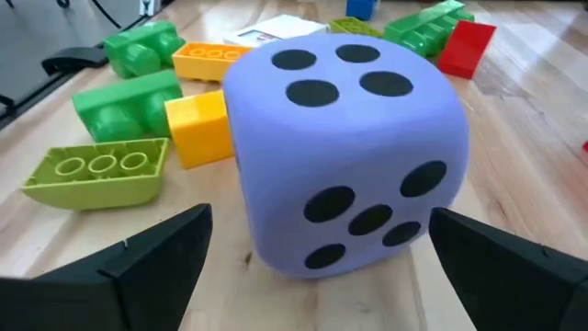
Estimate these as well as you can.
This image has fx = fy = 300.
[request] If things can only be pushed leftward in the camera's view, which of the yellow brick at x=198, y=124 or the lime brick at x=92, y=170 should be pushed to widen the gap between them?
(A) the lime brick (B) the yellow brick
[reply] A
[request] After releasing the lime brick at x=92, y=170, which way in the camera image should the wrist move to get to the yellow brick at x=198, y=124, right or left?
(A) right (B) left
[reply] A
